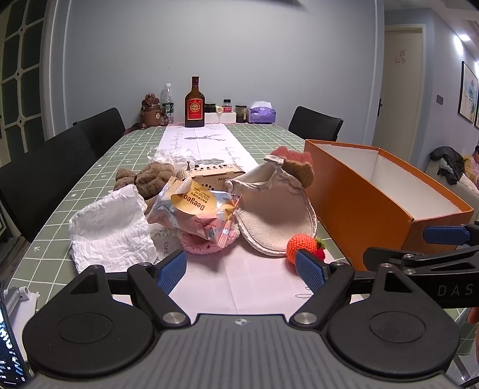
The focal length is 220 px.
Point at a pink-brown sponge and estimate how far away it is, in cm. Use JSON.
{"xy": [296, 166], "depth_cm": 31.8}
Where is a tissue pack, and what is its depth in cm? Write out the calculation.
Position in the image: (263, 112)
Edges: (248, 112), (276, 113)
Apparent span = sqrt((276 - 248)**2 + (113 - 112)**2) = 28 px
True span ~ 15.1 cm
Distance from the camera = focal length * true span / apparent span = 220 * 15.1 / 28 = 118.6 cm
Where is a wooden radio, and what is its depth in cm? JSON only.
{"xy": [214, 178], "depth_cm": 35.1}
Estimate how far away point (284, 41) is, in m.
1.046
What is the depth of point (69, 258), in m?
0.245
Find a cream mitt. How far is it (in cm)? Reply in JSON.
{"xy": [278, 215], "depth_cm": 34.0}
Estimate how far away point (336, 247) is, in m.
0.315
